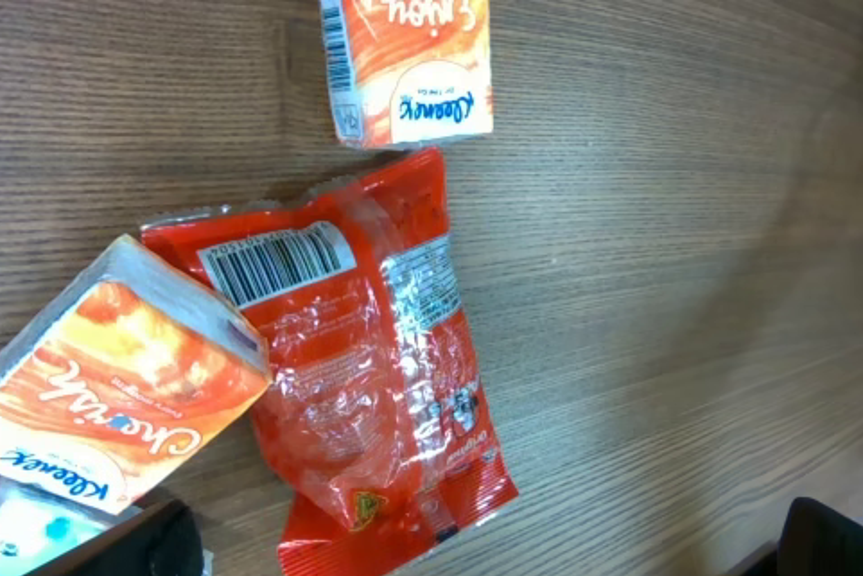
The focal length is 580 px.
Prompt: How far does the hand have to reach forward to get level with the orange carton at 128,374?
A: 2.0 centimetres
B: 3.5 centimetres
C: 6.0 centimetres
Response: C

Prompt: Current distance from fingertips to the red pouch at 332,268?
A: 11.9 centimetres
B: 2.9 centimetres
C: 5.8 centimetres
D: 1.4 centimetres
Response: A

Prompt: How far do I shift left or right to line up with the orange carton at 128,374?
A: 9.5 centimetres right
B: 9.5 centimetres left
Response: B

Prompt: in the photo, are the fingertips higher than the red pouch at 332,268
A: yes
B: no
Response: B

